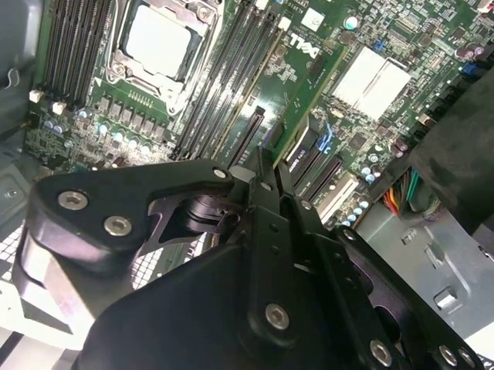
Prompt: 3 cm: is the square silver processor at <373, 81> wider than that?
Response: yes

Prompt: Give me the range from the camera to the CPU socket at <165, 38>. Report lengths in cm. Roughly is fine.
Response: 23 cm

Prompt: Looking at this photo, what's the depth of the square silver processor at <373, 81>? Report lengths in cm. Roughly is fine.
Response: 23 cm

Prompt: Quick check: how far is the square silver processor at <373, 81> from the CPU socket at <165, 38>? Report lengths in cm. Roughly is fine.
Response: 16 cm

